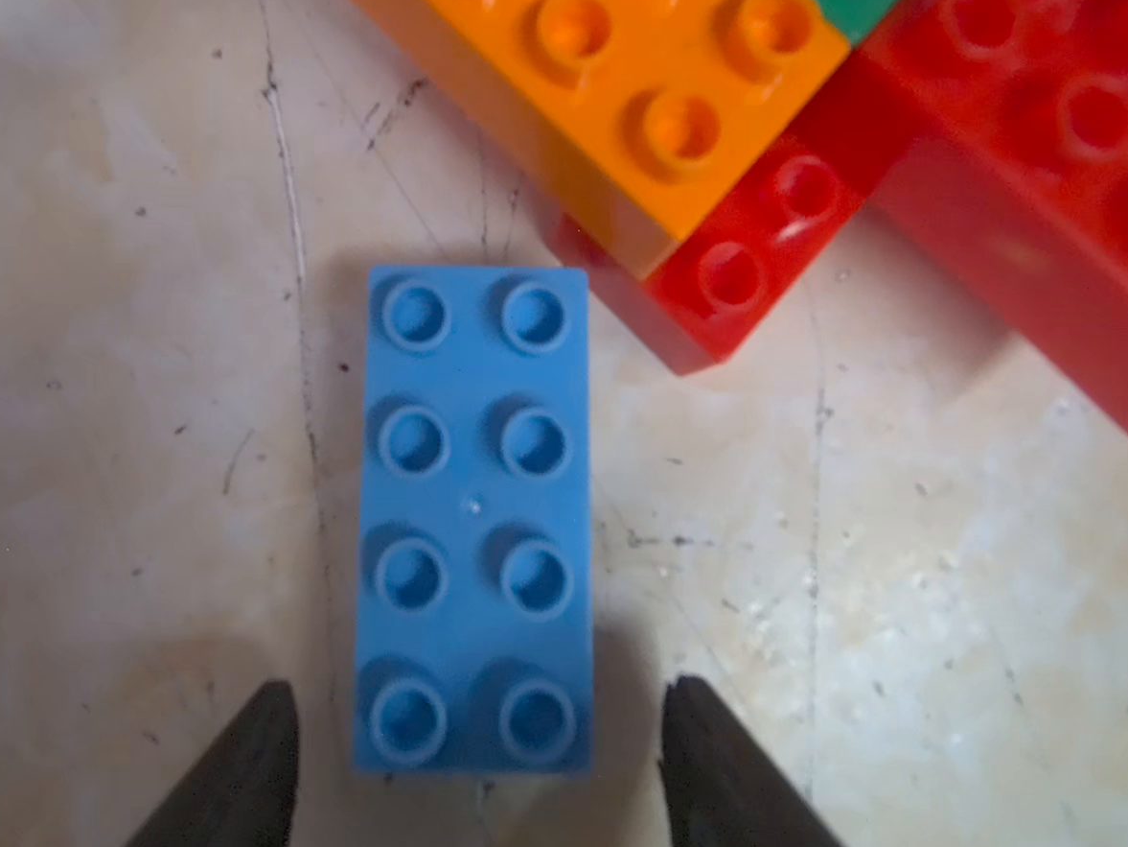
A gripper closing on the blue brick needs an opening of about 3 cm.
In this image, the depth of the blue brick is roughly 8 cm.
